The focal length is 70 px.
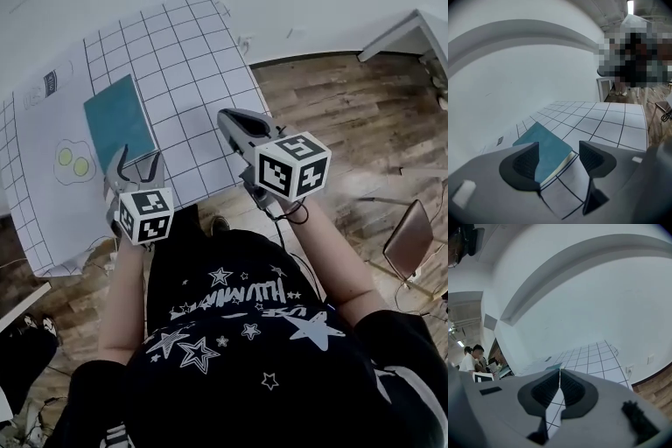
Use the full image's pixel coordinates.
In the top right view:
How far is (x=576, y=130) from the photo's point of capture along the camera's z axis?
203 mm

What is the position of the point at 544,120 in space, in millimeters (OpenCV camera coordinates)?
(-82, 45, 341)

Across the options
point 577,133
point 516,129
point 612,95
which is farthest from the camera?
point 612,95

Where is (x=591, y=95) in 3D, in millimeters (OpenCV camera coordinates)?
(542, -292, 1062)

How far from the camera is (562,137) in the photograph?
197 mm

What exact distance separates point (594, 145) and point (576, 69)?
35.82 inches

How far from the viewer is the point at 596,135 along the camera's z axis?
6.32 inches

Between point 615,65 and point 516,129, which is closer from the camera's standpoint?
point 615,65

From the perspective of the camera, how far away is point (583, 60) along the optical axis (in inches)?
32.05

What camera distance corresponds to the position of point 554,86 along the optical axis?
59.5cm

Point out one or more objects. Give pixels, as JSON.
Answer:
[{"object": "notebook", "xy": [546, 146]}]

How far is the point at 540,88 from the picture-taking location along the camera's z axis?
0.51 m

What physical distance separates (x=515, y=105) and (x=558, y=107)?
0.30 m

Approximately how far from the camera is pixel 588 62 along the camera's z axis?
91.0 centimetres

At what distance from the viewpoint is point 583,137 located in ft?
0.56

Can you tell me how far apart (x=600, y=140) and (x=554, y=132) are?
5.99 inches

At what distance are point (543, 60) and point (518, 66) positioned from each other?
22.8 centimetres

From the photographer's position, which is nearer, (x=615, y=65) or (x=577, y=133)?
(x=615, y=65)
